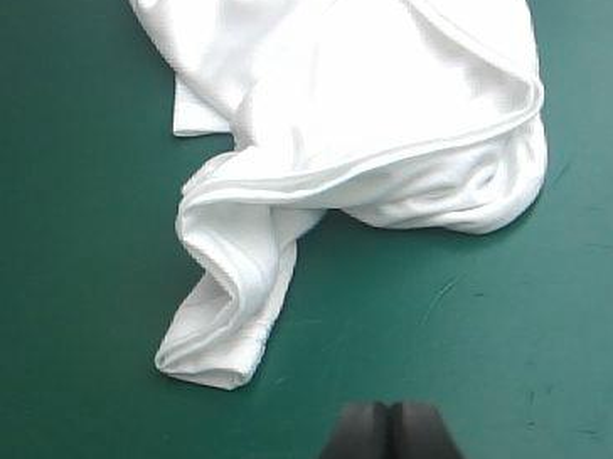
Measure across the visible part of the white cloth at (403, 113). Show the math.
Actual size ≈ 17.2 cm
Endpoints: (175, 132), (541, 103)
Size in pixels = √((541 - 175)² + (132 - 103)²) = 367 px
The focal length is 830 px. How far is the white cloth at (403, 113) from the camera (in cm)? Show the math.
Depth = focal length · actual size / size in pixels = 830 · 17.2 / 367 = 38.9 cm
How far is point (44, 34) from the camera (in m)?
0.464
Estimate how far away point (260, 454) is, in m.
0.284
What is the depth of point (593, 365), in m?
0.302
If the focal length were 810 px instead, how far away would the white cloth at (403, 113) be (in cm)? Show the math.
Depth = focal length · actual size / size in pixels = 810 · 17.2 / 367 = 38.0 cm
